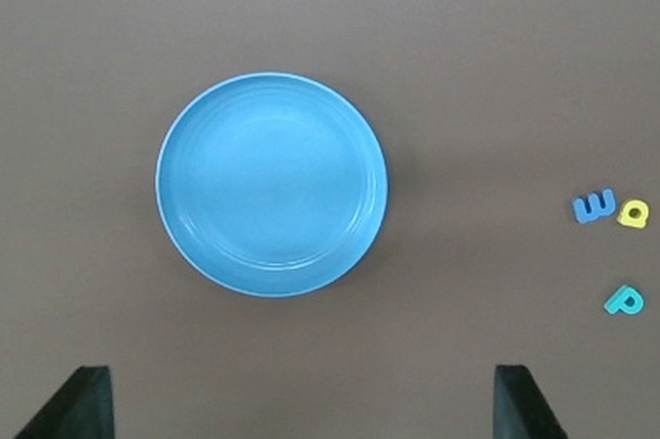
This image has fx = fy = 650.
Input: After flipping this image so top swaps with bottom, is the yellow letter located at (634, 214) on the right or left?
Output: Right
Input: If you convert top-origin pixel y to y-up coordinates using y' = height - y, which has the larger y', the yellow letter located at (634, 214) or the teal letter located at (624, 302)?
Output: The yellow letter
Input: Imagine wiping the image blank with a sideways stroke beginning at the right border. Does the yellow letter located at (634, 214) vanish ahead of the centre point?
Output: Yes
